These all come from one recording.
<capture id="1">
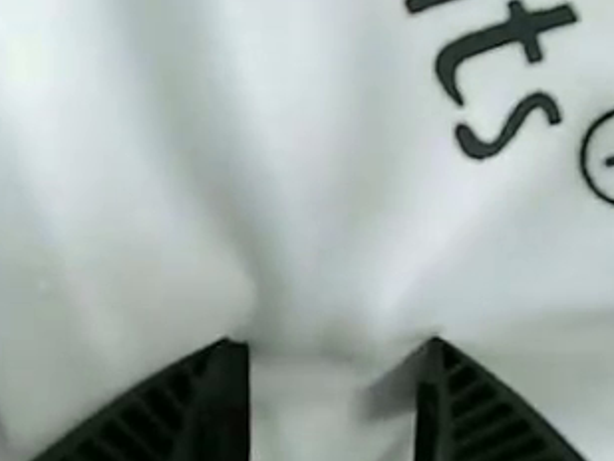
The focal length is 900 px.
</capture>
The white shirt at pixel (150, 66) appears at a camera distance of 5 inches.
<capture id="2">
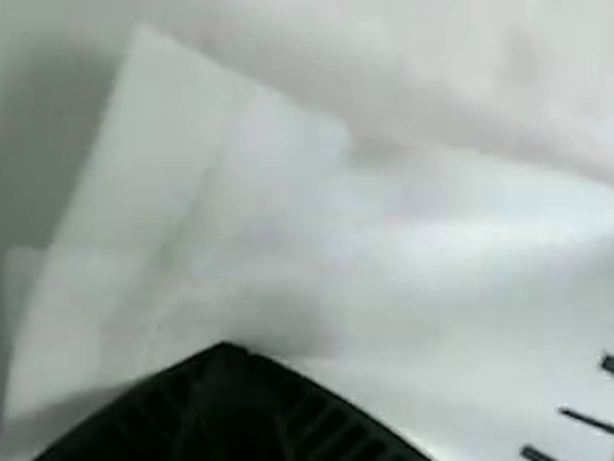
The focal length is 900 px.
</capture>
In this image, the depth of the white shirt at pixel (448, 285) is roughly 5 inches.
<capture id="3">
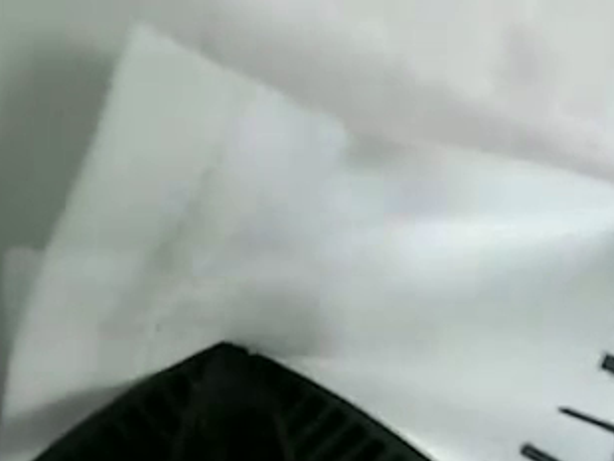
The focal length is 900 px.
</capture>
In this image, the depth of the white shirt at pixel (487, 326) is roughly 6 inches.
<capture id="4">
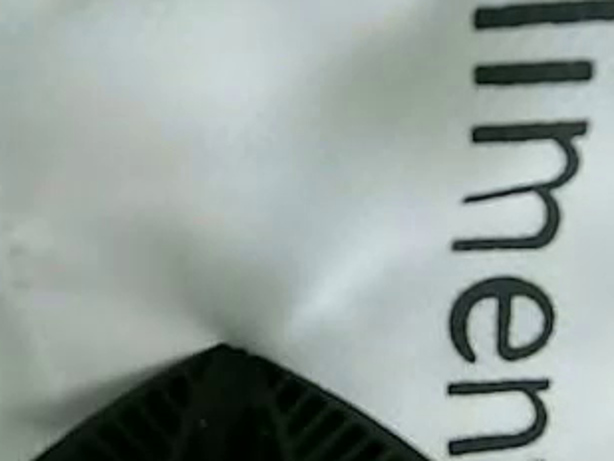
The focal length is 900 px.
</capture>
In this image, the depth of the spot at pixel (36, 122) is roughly 5 inches.
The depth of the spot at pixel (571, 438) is 6 inches.
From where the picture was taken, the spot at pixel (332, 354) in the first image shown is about 6 inches away.
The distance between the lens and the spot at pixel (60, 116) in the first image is 5 inches.
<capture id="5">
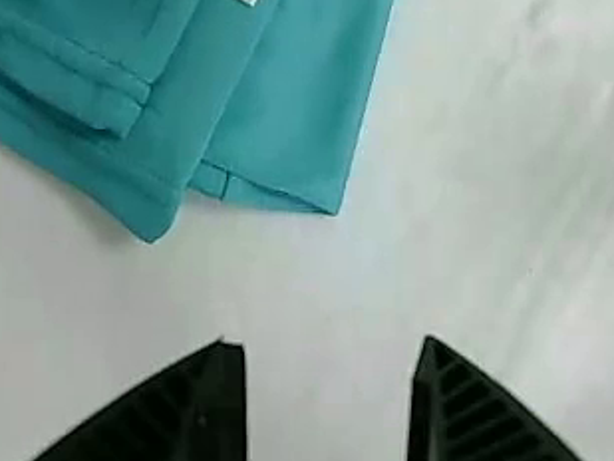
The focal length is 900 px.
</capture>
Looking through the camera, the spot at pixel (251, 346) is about 11 inches away.
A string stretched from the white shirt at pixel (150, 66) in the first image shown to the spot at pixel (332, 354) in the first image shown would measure 2 inches.
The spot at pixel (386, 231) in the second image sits 5 inches from the camera.
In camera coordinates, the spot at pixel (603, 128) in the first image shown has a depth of 6 inches.
